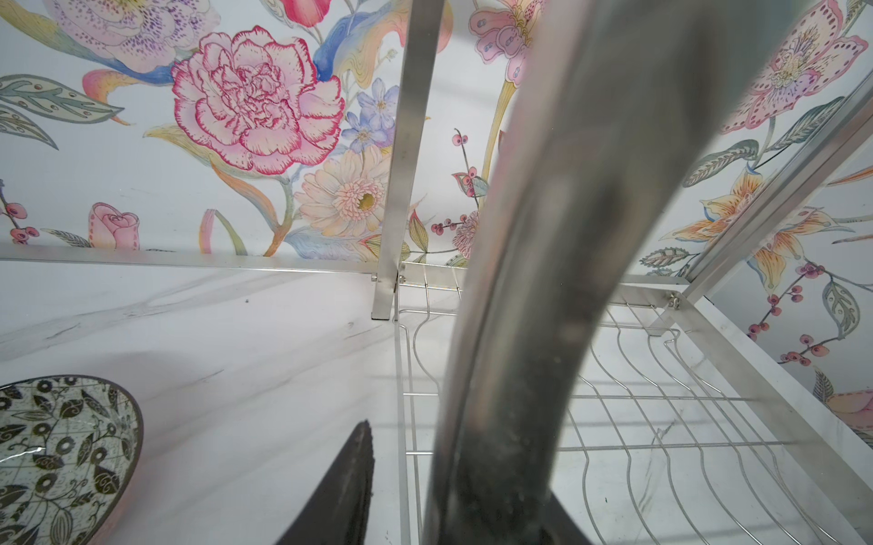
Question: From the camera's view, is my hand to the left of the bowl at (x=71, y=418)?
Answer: no

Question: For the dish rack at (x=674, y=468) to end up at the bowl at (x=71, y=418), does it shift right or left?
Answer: left

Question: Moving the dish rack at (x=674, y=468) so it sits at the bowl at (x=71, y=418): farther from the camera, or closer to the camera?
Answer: closer

